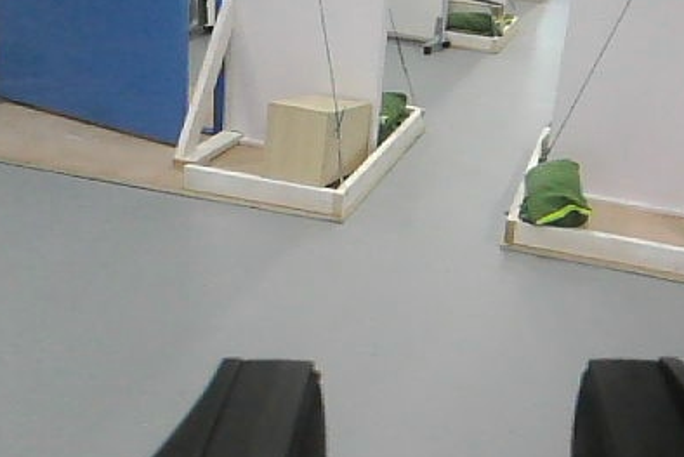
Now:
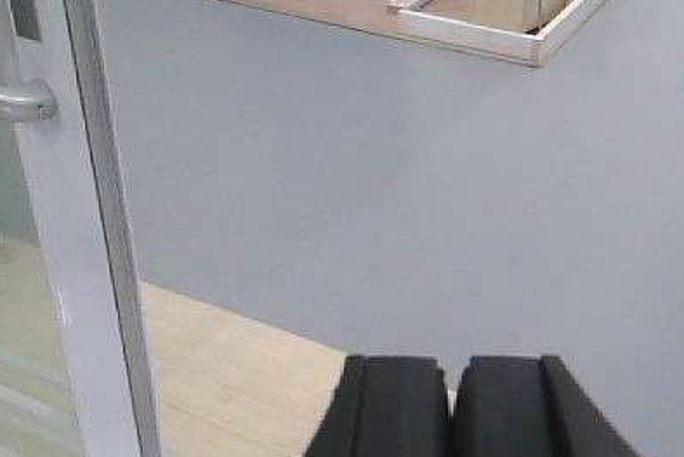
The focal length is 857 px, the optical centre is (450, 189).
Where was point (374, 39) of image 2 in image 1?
[156, 197]
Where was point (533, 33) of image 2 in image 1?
[334, 187]
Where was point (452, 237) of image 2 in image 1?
hidden
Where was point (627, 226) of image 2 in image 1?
[445, 401]
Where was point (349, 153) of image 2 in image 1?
[121, 336]
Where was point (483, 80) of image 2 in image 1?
[281, 240]
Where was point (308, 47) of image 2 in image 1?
[76, 209]
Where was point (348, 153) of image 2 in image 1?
[119, 336]
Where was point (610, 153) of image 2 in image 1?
[421, 316]
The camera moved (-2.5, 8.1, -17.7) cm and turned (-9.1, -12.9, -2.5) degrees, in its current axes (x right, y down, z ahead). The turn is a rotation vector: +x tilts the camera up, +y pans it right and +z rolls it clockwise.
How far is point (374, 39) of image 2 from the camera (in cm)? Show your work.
In image 1: (156, 197)
Lens distortion: small
Without the rotation = (156, 197) rotated by (9.1, 12.9, 2.5) degrees = (360, 54)
Parallax in y = 54 - 39 = 15 px
Pixels from centre = 54 - 189 = -135 px
Depth = (focal length · move down - pixels from centre · move ahead) / parallax = (857 · 8.1 - (-135) · (-17.7)) / 15 = (6941.7 - 2389.5) / 15 = 4552.2 / 15 = 303.5 cm
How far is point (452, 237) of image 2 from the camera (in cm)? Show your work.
In image 1: hidden, so can't triangulate
Depth by eye ≈ 195.5 cm
